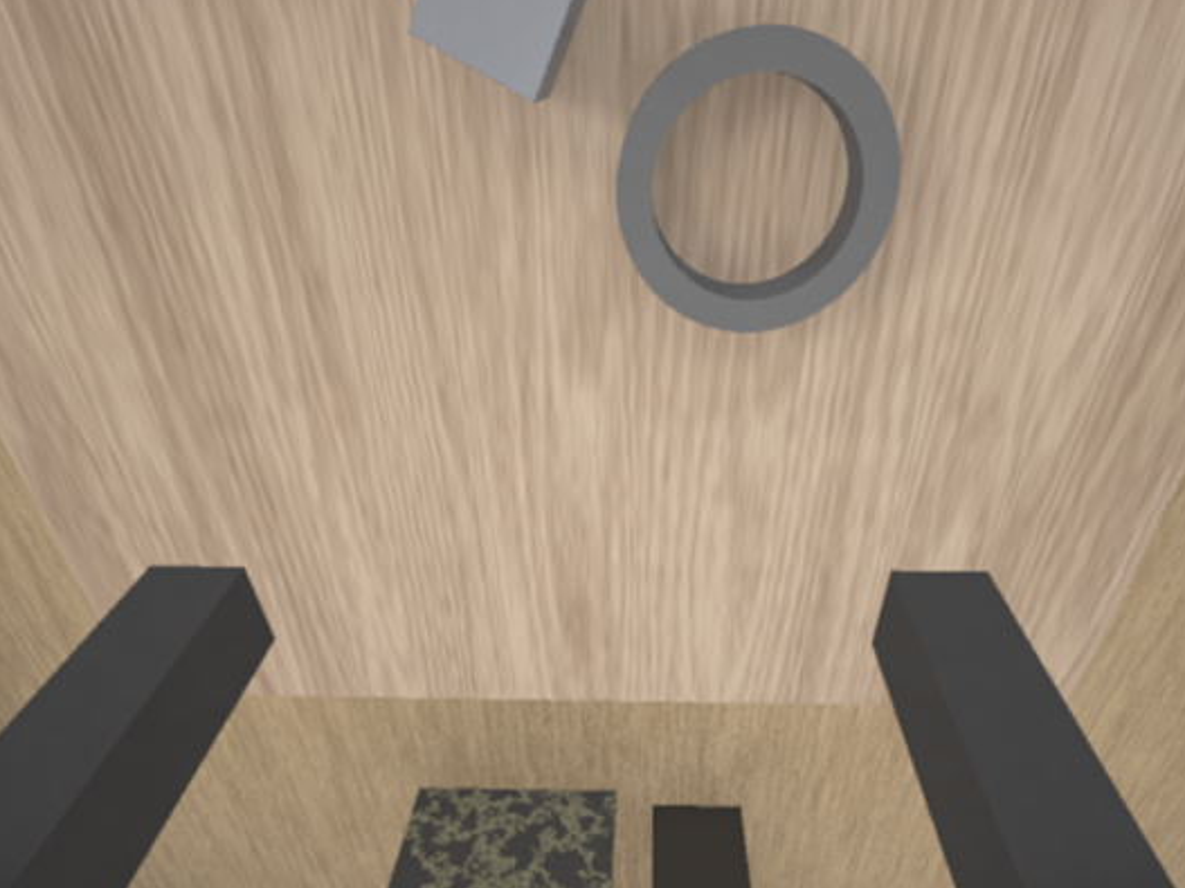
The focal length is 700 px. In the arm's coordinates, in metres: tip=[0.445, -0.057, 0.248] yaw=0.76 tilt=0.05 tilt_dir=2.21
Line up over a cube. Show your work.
Cube: at (502, 23)
Going straight down, the gripper lands at: (624, 224)
Gap right in the image ≈ -0.034 m
Gap up in the image ≈ 0.066 m
Image right, in the arm's axes = (cos(yaw), sin(yaw)) = (cos(0.76), sin(0.76)) = (0.725, 0.689)
Image up, in the arm's axes = (-sin(yaw), cos(yaw)) = (-0.689, 0.725)
Move = gap right × image right + gap up × image up = -0.034 × (0.725, 0.689) + 0.066 × (-0.689, 0.725) = (-0.070, 0.024) m
Target = tip + move = (0.445, -0.057) + (-0.070, 0.024) = (0.375, -0.033) m
Length of the move = √((-0.070)² + 0.024²) = 0.074 m
Lined up before moving (within 0.02 m)? 0.074 ≥ 0.02, so no
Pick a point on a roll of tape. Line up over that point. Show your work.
Roll of tape: at (855, 210)
Going straight down, the gripper lands at: (624, 224)
Gap right in the image ≈ 0.087 m
Gap up in the image ≈ 0.009 m
Image right, in the arm's axes = (cos(yaw), sin(yaw)) = (cos(0.76), sin(0.76)) = (0.725, 0.689)
Image up, in the arm's axes = (-sin(yaw), cos(yaw)) = (-0.689, 0.725)
Move = gap right × image right + gap up × image up = 0.087 × (0.725, 0.689) + 0.009 × (-0.689, 0.725) = (0.057, 0.066) m
Target = tip + move = (0.445, -0.057) + (0.057, 0.066) = (0.502, 0.009) m
Length of the move = √(0.057² + 0.066²) = 0.087 m
Lined up before moving (within 0.02 m)? 0.087 ≥ 0.02, so no
